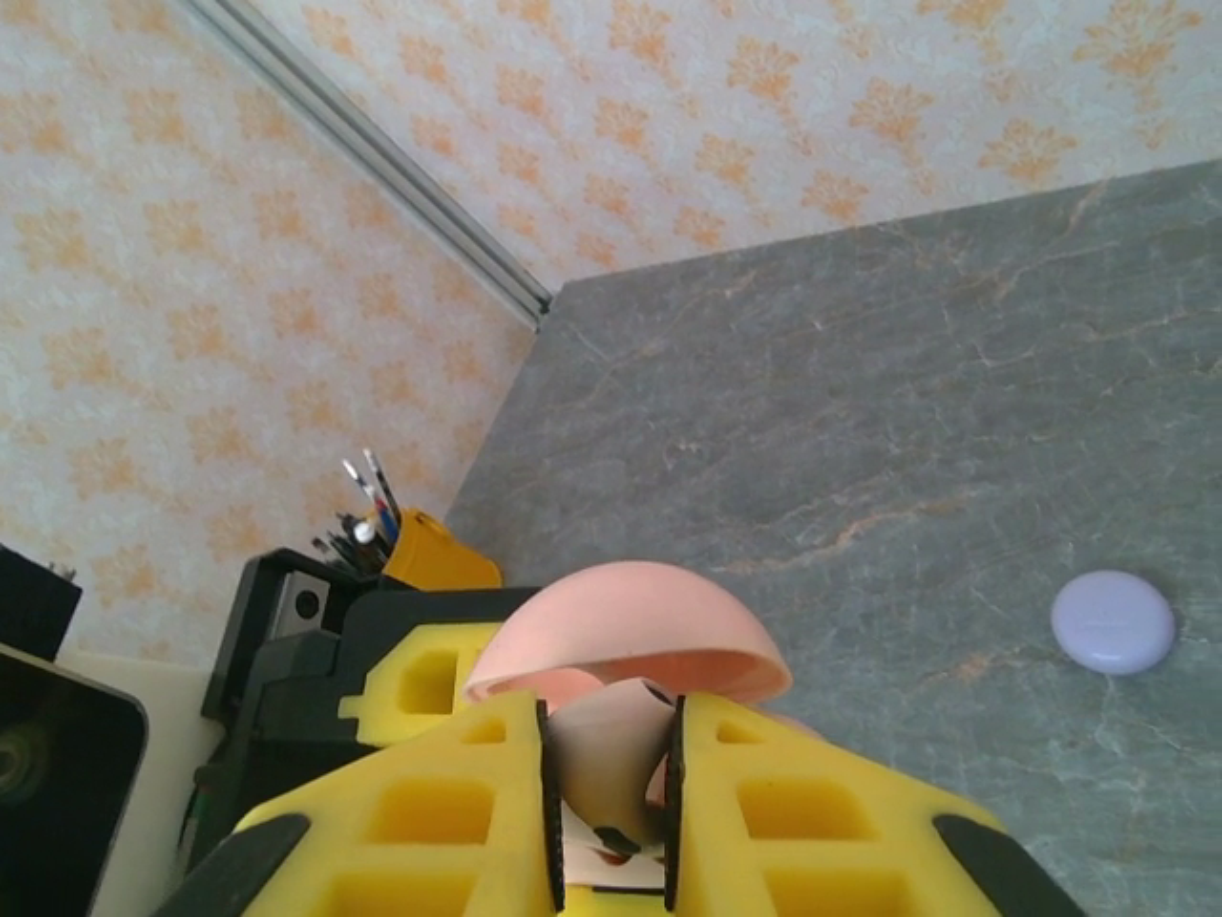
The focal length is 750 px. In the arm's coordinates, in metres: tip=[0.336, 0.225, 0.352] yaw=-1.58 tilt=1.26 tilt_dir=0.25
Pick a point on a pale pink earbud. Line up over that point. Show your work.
Pale pink earbud: pixel (611, 755)
Spot straight below the gripper: (621, 733)
Offset right in the image ≈ 0.004 m
Offset up in the image ≈ -0.005 m
Image right, in the arm's axes = (cos(yaw), sin(yaw)) = (cos(-1.58), sin(-1.58)) = (-0.009, -1.000)
Image up, in the arm's axes = (-sin(yaw), cos(yaw)) = (1.000, -0.009)
Move = offset right · image right + offset up · image up = 0.004 · (-0.009, -1.000) + (-0.005) · (1.000, -0.009) = (-0.005, -0.004) m
Goal = tip + move = (0.336, 0.225) + (-0.005, -0.004) = (0.331, 0.221) m
Distance to move = √((-0.005)² + (-0.004)²) = 0.006 m
Lined up already (within 0.02 m)? 0.006 < 0.02, so yes
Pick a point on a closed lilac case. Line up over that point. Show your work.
Closed lilac case: pixel (1114, 623)
Spot straight below the gripper: (621, 733)
Offset right in the image ≈ 0.049 m
Offset up in the image ≈ 0.132 m
Image right, in the arm's axes = (cos(yaw), sin(yaw)) = (cos(-1.58), sin(-1.58)) = (-0.009, -1.000)
Image up, in the arm's axes = (-sin(yaw), cos(yaw)) = (1.000, -0.009)
Move = offset right · image right + offset up · image up = 0.049 · (-0.009, -1.000) + 0.132 · (1.000, -0.009) = (0.132, -0.050) m
Goal = tip + move = (0.336, 0.225) + (0.132, -0.050) = (0.468, 0.175) m
Distance to move = √(0.132² + (-0.050)²) = 0.141 m
Lined up already (within 0.02 m)? 0.141 ≥ 0.02, so no
